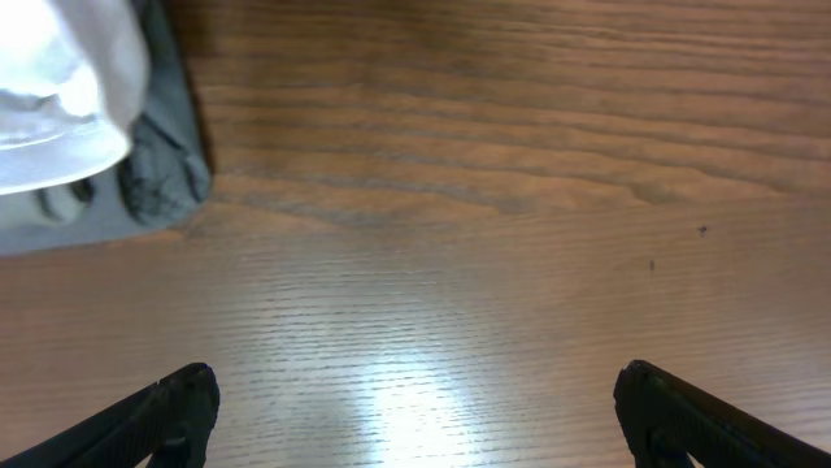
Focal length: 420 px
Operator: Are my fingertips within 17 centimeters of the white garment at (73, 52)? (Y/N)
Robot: Y
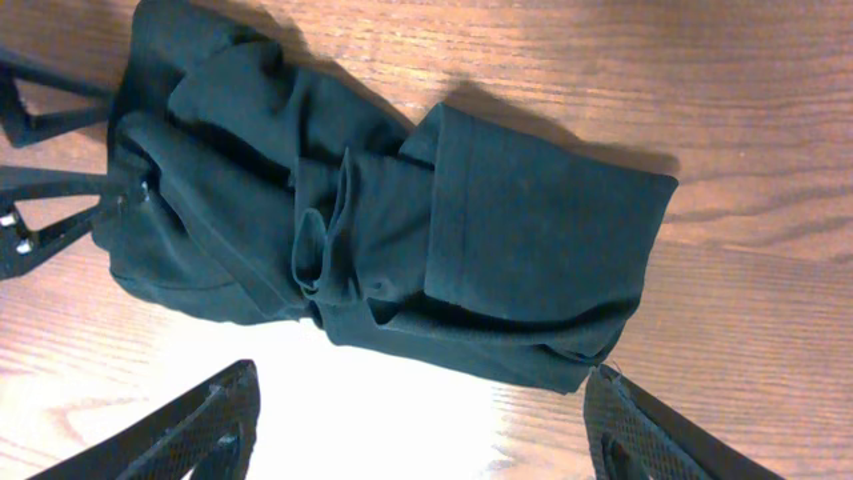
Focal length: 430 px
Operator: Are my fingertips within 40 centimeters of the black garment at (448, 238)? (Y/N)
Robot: Y
